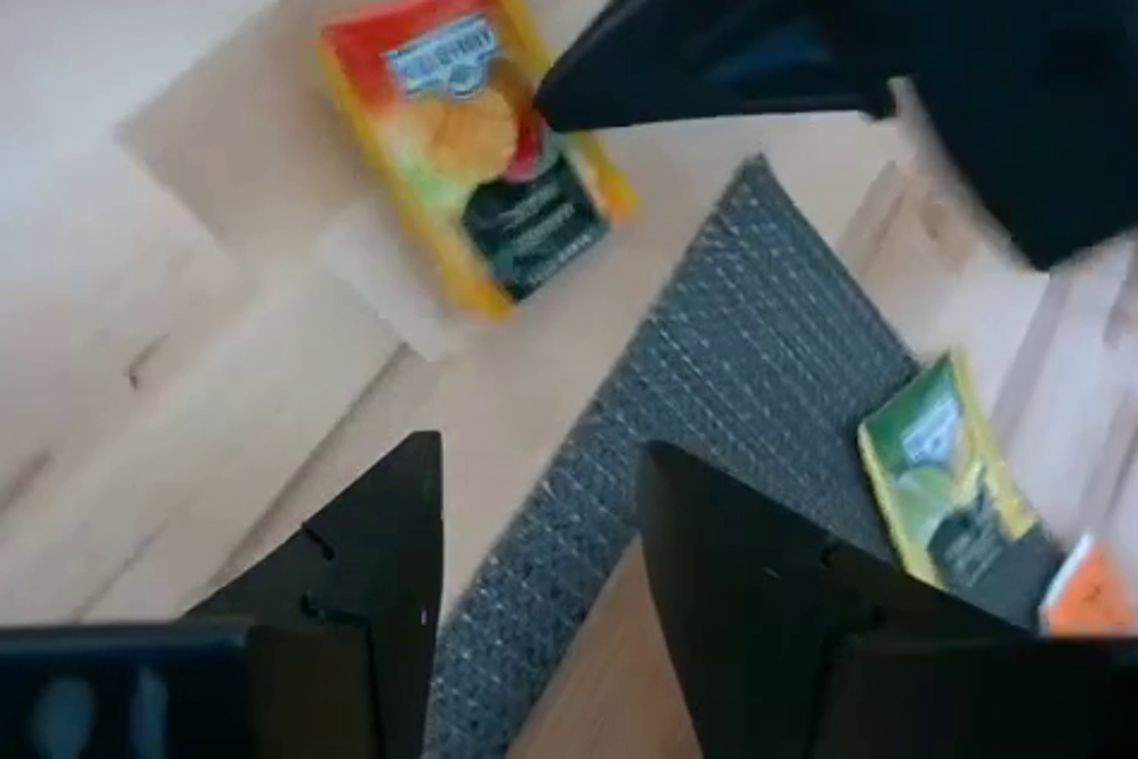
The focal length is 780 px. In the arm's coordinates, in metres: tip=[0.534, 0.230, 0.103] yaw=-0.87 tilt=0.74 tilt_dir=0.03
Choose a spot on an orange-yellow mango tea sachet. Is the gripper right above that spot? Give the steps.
Orange-yellow mango tea sachet: at (509, 187)
Spot straight below the gripper: (363, 482)
Error right in the picture ≈ 0.030 m
Error up in the picture ≈ 0.070 m
Picture right, in the arm's axes = (cos(yaw), sin(yaw)) = (cos(-0.87), sin(-0.87)) = (0.645, -0.764)
Picture up, in the arm's axes = (-sin(yaw), cos(yaw)) = (0.764, 0.645)
Move = error right · picture right + error up · picture up = 0.030 · (0.645, -0.764) + 0.070 · (0.764, 0.645) = (0.073, 0.022) m
Target = tip + move = (0.534, 0.230) + (0.073, 0.022) = (0.607, 0.252) m
Distance to move = √(0.073² + 0.022²) = 0.076 m
Lined up (within 0.02 m)? 0.076 ≥ 0.02, so no
